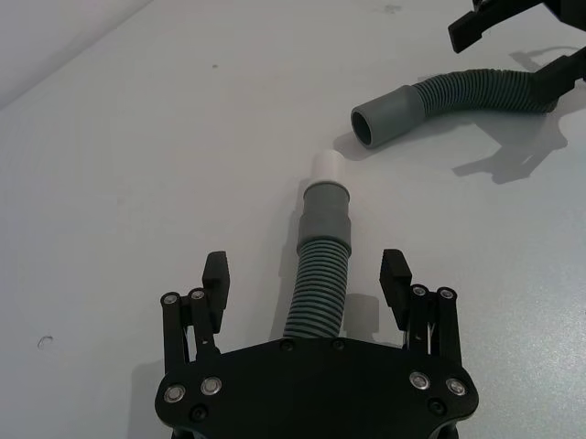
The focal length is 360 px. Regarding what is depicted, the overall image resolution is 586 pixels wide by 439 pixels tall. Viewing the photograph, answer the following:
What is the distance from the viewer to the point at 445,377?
100 mm

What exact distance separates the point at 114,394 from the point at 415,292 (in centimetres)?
14.2

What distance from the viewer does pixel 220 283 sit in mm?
146

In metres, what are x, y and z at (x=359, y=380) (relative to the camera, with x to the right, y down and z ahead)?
(0.019, 0.044, 0.100)

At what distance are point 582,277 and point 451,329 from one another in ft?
0.316

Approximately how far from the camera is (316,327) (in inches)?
6.04

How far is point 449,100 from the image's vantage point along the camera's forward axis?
0.239 meters

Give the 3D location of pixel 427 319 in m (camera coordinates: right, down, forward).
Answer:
(0.049, 0.036, 0.131)

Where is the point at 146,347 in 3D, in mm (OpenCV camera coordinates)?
(-72, 63, 177)

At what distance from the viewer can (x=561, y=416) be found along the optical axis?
0.135 metres

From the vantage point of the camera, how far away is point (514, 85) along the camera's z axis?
234 millimetres

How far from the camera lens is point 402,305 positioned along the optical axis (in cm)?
14.0

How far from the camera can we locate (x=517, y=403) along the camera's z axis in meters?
0.139

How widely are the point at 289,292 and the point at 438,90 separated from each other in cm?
16.4

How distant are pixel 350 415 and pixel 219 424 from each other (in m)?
0.033

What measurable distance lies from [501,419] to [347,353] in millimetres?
78

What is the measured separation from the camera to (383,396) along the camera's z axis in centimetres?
9.6
